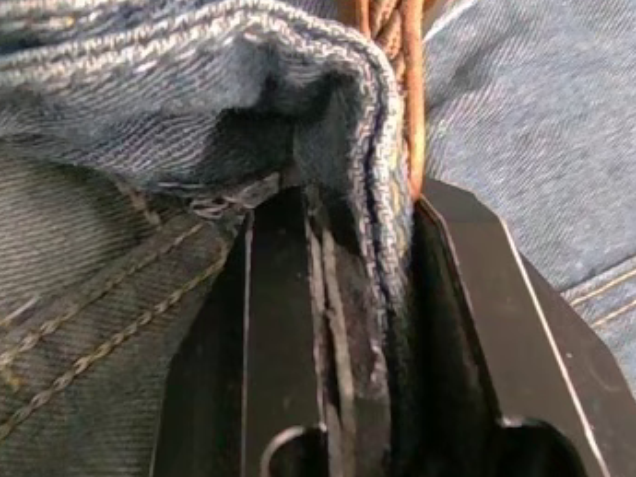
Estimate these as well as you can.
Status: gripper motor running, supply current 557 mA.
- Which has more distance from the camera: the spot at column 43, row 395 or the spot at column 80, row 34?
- The spot at column 43, row 395.
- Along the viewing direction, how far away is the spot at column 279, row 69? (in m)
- 0.07 metres.
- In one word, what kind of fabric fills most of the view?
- Denim
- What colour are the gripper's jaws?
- The gripper's jaws are black.
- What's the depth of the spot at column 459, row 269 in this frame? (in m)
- 0.07 metres.
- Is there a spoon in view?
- No, there isn't.
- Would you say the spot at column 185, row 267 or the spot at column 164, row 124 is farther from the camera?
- The spot at column 185, row 267.
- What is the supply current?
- 557 mA
